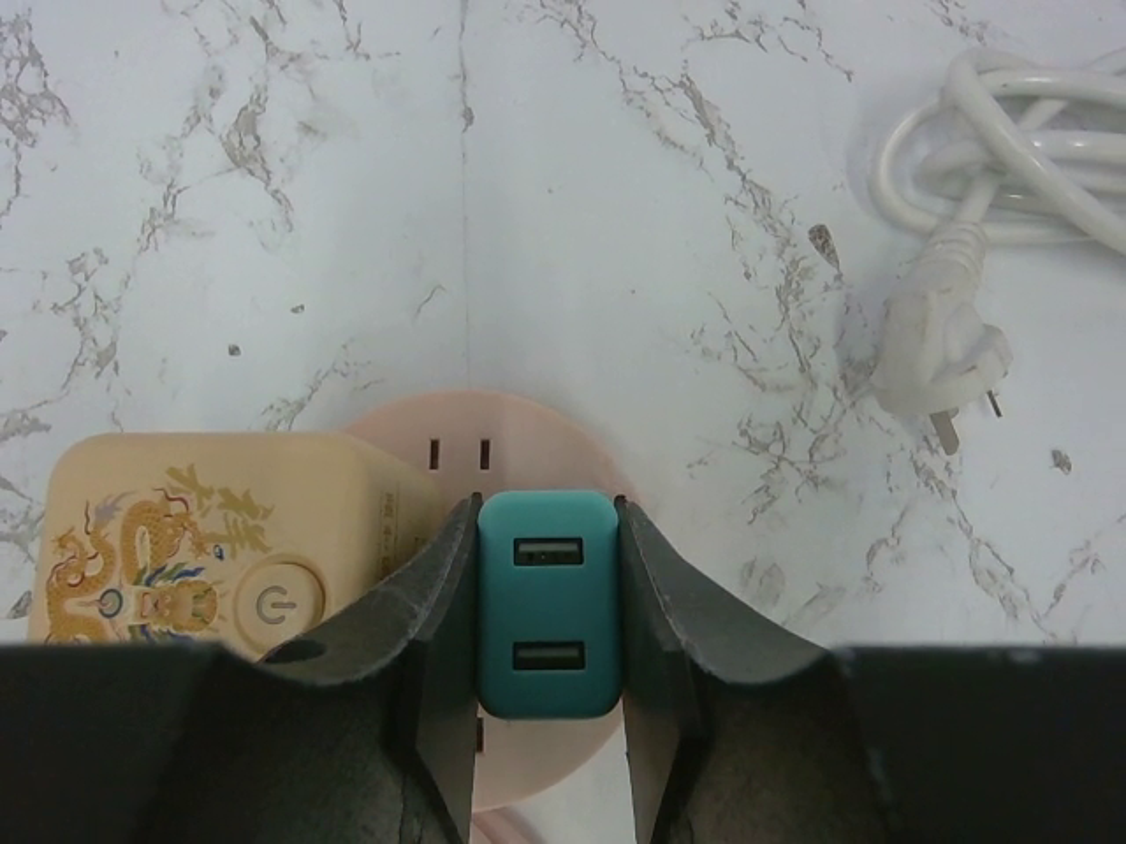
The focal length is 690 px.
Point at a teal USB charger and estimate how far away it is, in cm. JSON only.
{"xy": [549, 637], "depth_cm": 11.5}
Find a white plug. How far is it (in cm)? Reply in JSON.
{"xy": [943, 359], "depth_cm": 17.6}
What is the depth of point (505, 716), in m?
0.111
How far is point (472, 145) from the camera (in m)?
0.222
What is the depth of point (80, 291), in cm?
21.3
